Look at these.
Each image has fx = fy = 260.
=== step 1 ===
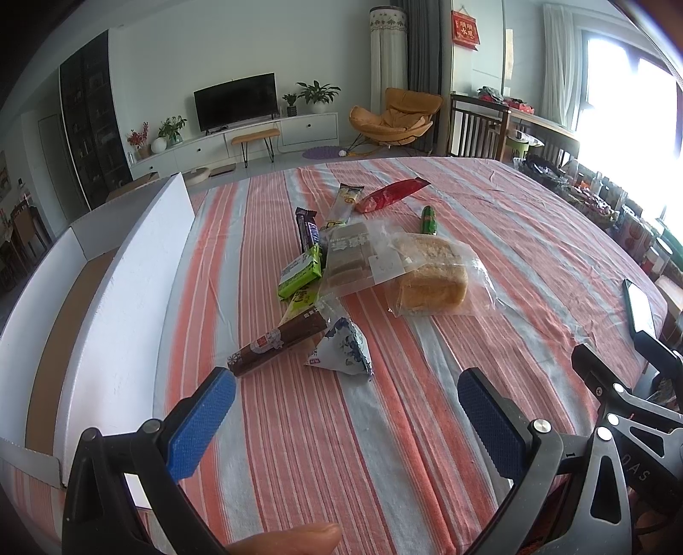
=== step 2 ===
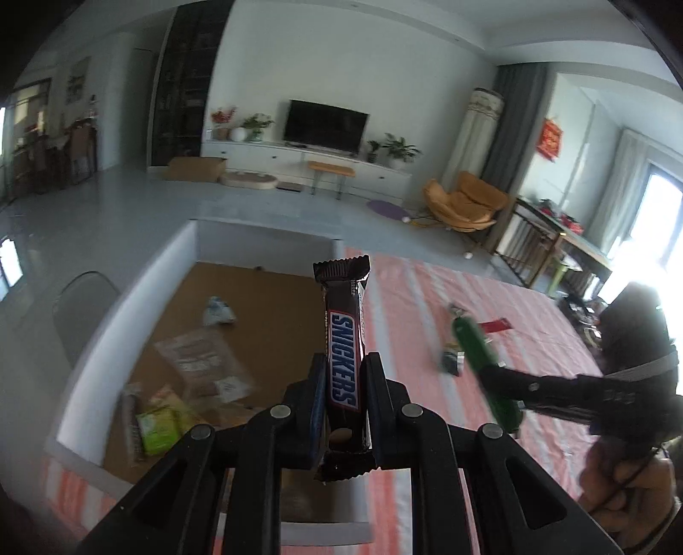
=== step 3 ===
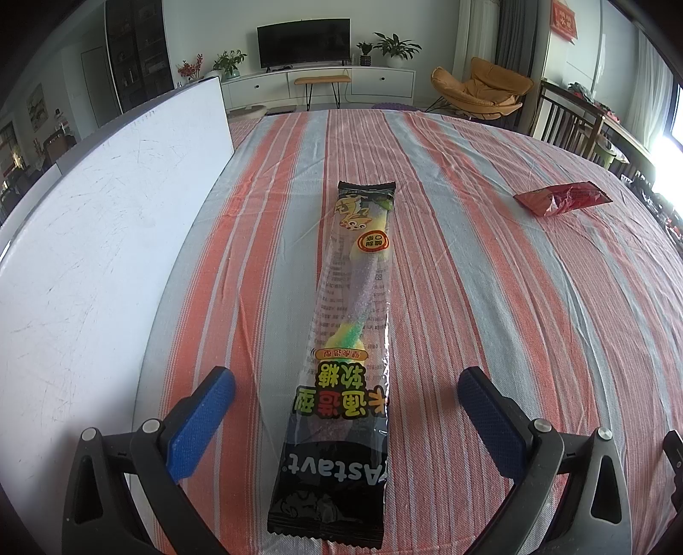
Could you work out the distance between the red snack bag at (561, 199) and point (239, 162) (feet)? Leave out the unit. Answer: 1.1
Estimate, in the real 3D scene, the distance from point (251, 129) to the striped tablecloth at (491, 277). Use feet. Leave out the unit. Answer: 1.2
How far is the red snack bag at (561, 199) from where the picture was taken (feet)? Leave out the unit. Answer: 0.6
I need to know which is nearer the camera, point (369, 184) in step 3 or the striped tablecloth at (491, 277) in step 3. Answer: striped tablecloth at (491, 277) in step 3
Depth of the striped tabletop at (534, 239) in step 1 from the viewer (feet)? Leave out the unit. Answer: 1.2
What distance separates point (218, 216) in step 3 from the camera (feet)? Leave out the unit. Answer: 0.6
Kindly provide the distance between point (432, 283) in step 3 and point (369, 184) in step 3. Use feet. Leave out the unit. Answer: 0.4
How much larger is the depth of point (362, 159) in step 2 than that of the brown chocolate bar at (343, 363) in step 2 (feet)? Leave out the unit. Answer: 8.3
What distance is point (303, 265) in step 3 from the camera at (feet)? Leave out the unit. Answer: 0.5
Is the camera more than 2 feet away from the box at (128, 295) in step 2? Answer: No.
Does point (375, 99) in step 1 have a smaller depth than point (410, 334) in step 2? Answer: No.
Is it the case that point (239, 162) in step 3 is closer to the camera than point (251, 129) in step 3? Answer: Yes.
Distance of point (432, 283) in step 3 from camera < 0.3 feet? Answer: No.
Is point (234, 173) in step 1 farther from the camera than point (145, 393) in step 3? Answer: Yes.
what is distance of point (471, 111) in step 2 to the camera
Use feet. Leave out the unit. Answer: 7.0
